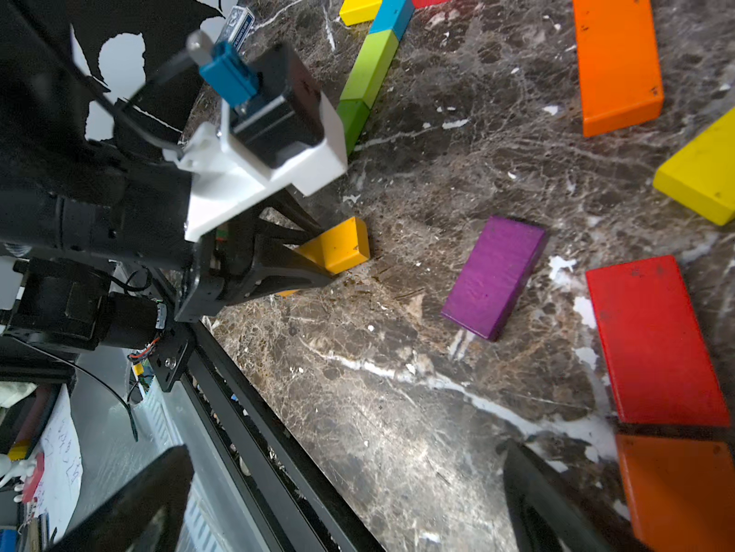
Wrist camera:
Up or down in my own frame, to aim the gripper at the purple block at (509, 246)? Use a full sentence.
In the gripper's frame, pointing straight at the purple block at (509, 246) requires the gripper to move up.
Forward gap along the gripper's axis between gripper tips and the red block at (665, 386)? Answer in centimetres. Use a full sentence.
Projected onto the approach axis, the distance from the fingertips to the red block at (665, 386) comes to 2.6 centimetres.
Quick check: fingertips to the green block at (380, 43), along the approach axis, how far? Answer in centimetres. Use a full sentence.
To be level with the green block at (380, 43), the gripper must still advance 26.5 centimetres.
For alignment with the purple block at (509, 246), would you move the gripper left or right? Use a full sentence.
From the hand's current position, the purple block at (509, 246) is to the right.
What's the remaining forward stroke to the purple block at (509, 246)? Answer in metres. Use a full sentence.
The purple block at (509, 246) lies ahead of the gripper tips, along the gripper axis, by 0.091 metres.
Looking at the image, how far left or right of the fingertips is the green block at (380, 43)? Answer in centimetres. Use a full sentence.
The sideways correction needed to align the end effector with the green block at (380, 43) is 3.1 centimetres right.
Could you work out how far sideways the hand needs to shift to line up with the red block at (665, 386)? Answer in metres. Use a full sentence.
I need to move sideways to line up with the red block at (665, 386), and the move is 0.121 metres right.
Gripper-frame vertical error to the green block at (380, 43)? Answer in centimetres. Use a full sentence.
The TCP, moving up or down in the gripper's own frame to center on the green block at (380, 43), needs to go 14.2 centimetres up.
